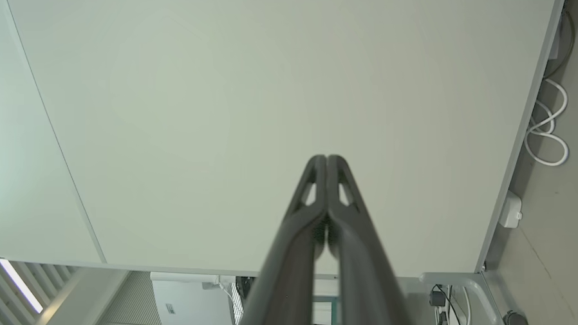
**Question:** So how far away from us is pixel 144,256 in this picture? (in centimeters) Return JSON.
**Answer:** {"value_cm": 105.6}

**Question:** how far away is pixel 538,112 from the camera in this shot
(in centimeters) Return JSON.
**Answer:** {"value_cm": 69.9}

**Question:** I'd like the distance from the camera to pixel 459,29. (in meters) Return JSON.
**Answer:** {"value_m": 0.594}

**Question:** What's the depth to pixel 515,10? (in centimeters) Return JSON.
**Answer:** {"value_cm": 55.8}

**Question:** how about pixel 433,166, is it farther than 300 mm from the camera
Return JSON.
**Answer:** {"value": true}

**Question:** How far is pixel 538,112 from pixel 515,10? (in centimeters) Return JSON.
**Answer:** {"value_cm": 28.5}

